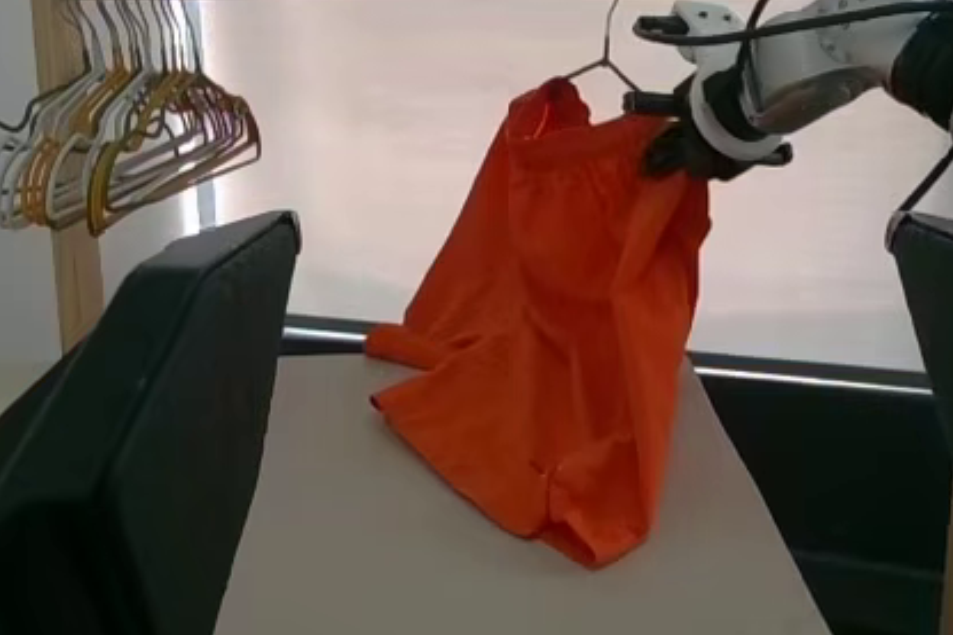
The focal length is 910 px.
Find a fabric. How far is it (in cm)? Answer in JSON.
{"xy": [546, 326], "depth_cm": 66.8}
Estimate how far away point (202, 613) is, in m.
0.076
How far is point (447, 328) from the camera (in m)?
0.750
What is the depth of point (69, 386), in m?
0.066
